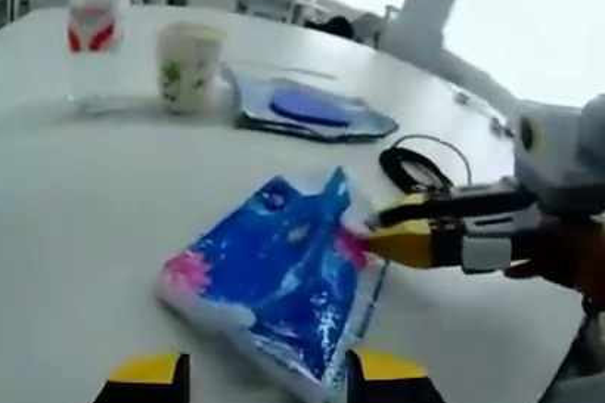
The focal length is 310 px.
A list sorted from nearest to farthest from the camera puts the blue packet near column 281, row 279 before the paper cup. Is that order wrong or correct?
Correct.
In a depth visualization where nearer surfaces are drawn brighter, which would appear brighter, the blue packet near column 281, row 279 or the paper cup?
The blue packet.
If the blue packet near column 281, row 279 were moved halfway toward the paper cup, would it then be right of the paper cup in the camera's view?
Yes.
Slicing the image top to bottom at a point between the paper cup and the blue packet near column 281, row 279, would the paper cup be in the right or left half?
Left.
